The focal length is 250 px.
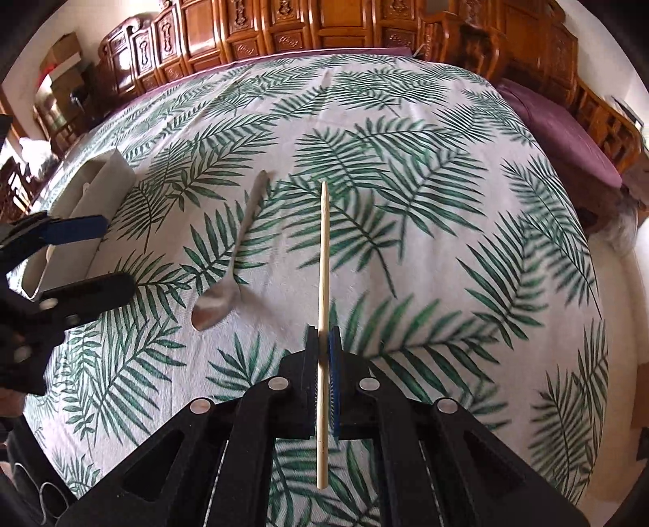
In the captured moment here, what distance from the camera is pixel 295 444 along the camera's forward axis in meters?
0.111

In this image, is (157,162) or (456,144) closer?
(456,144)

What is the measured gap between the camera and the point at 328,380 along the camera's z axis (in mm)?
112

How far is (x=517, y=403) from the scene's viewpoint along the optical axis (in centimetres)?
10.2

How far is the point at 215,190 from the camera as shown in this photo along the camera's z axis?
201mm

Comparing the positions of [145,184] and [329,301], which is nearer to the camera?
[329,301]

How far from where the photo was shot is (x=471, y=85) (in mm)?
290

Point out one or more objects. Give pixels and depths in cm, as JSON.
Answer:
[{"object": "leaf-print tablecloth", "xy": [426, 251], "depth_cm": 15.4}, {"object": "chopstick", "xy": [323, 260], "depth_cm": 14.3}]

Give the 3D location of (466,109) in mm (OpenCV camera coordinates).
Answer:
(194, -222, 241)

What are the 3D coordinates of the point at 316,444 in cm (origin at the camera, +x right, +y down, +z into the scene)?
(-0.3, 9.1, 11.0)

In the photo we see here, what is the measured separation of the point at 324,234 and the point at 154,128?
41.4 centimetres

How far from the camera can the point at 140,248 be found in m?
0.184

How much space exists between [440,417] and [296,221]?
0.150 metres

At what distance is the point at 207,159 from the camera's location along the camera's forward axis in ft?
0.746

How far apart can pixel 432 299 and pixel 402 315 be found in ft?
0.071

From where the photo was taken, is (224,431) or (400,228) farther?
(400,228)

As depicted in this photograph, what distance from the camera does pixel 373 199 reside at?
177mm

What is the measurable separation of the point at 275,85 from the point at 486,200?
34.7cm
